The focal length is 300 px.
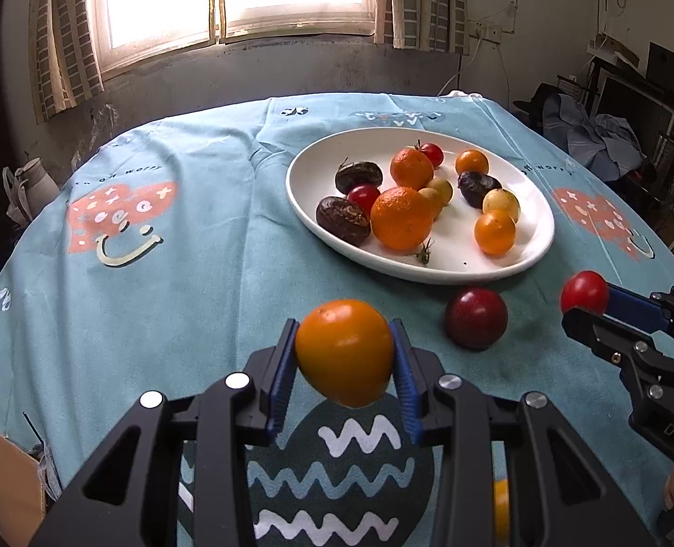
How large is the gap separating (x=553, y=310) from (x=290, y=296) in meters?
0.202

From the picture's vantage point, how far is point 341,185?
254 millimetres

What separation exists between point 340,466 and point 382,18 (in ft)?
3.501

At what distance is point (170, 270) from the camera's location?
0.209 m

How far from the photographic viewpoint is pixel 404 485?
119mm

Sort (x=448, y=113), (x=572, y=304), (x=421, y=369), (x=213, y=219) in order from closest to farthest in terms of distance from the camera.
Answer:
(x=421, y=369)
(x=572, y=304)
(x=213, y=219)
(x=448, y=113)

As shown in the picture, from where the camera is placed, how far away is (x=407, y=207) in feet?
0.655

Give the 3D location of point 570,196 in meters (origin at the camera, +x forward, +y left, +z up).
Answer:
(0.281, -0.300, 0.092)

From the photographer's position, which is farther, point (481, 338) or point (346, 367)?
point (481, 338)

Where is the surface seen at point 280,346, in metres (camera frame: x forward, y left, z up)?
(0.101, 0.020, -0.026)

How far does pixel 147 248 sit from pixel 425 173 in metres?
0.270

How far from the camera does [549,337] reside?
0.169 metres

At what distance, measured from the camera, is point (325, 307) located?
109 mm

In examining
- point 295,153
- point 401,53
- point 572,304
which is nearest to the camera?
point 572,304

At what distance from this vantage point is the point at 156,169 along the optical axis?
0.323m

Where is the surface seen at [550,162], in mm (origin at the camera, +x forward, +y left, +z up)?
(338, -327, 162)

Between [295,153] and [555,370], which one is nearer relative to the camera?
[555,370]

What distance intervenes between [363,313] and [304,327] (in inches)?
0.87

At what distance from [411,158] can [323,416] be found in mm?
236

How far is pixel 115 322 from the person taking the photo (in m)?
0.171

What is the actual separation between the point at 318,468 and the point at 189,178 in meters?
0.308

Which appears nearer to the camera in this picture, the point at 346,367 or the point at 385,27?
the point at 346,367

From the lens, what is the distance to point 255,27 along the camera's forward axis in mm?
707
